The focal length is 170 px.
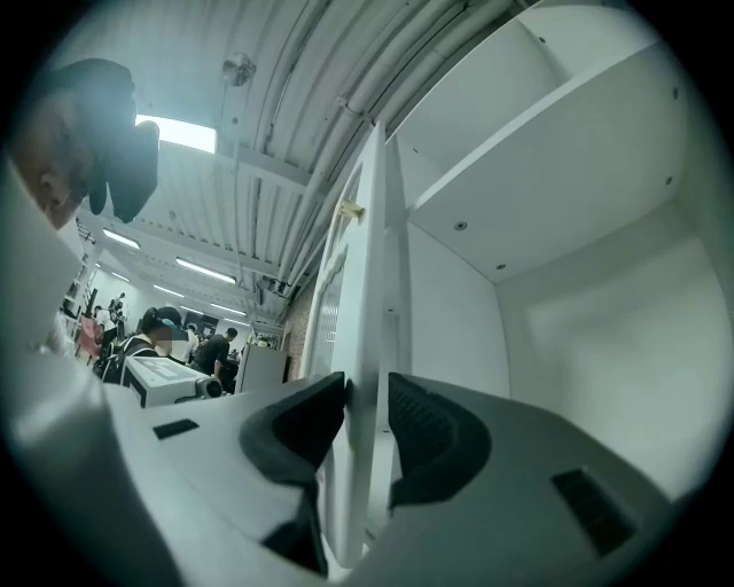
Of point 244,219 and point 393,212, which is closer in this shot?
point 393,212

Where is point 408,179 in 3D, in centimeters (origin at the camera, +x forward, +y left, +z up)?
(22.9, -6.4, 16.7)

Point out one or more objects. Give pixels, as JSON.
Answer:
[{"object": "shelf", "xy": [540, 194]}]

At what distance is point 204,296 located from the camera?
3777mm

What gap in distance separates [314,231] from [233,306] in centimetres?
422.5

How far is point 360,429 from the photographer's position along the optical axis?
9.3 centimetres

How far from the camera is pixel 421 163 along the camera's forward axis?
0.302m

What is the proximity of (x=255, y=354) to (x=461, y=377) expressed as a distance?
7.590 ft

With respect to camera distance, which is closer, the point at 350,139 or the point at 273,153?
the point at 350,139

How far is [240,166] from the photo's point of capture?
3.379 ft

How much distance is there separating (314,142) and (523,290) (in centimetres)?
158.9

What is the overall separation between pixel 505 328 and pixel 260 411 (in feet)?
1.124

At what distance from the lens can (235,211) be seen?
1.663 meters

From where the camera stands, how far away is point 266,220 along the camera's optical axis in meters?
1.881

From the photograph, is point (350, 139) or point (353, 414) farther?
point (350, 139)

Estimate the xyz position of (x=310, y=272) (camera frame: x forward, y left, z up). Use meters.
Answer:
(2.537, 0.845, 0.282)

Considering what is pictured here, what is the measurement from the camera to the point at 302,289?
2.772 metres

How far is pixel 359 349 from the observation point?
10.9 centimetres
